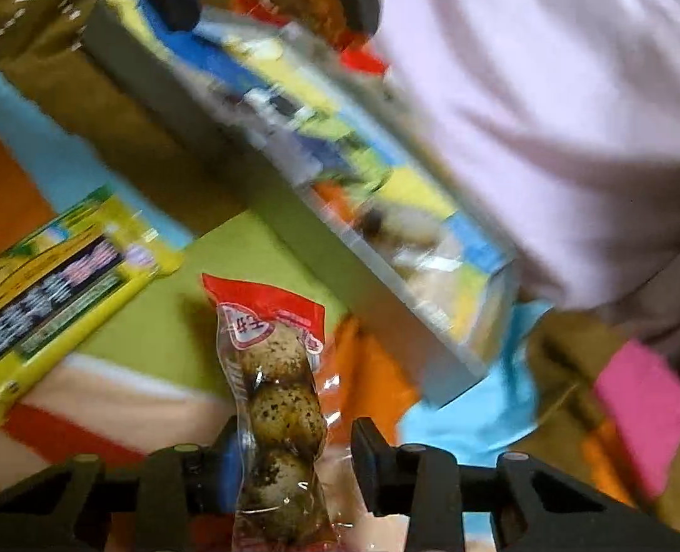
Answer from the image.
Which sits further from the lens, the patchwork bedspread at 146,333 or the spot at pixel 335,332?
a. the spot at pixel 335,332
b. the patchwork bedspread at 146,333
a
Does the yellow packet at 46,290 sit beyond the 33 centimeters mark from the camera?
a. Yes
b. No
b
Could you estimate how far the spot at pixel 261,531 is from the camera?
a. 23.5 centimeters
b. 5.0 centimeters
c. 2.3 centimeters
d. 10.9 centimeters
d
What is the depth value of the spot at pixel 521,311?
a. 19.8 centimeters
b. 58.3 centimeters
c. 100.1 centimeters
d. 34.0 centimeters
d
Find which of the spot at pixel 405,396 and the spot at pixel 572,160 lies farther from the camera.
a. the spot at pixel 572,160
b. the spot at pixel 405,396
a
What's the depth of the spot at pixel 573,370 in this frame?
a. 18.8 centimeters
b. 28.0 centimeters
c. 12.6 centimeters
d. 8.4 centimeters
b
